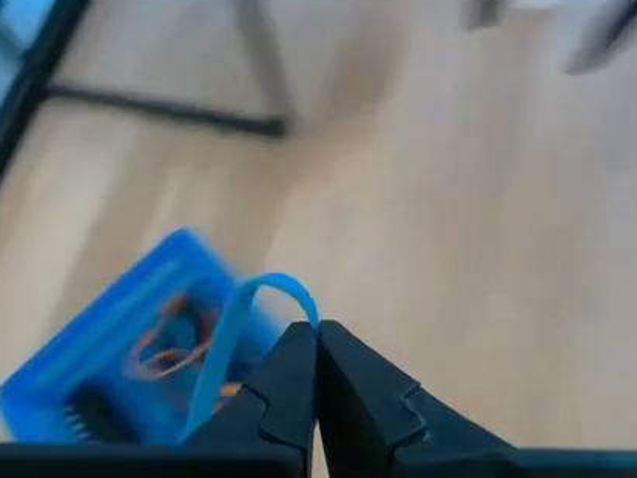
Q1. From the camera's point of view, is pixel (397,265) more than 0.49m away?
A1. Nope.

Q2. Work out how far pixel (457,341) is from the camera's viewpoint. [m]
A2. Approximately 0.308m.

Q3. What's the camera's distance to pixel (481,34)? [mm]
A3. Approximately 381mm.

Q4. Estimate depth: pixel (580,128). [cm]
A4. Approximately 34.6cm.

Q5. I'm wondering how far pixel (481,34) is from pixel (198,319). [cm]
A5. Approximately 28.7cm.

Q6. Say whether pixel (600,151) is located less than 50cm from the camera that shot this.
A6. Yep.

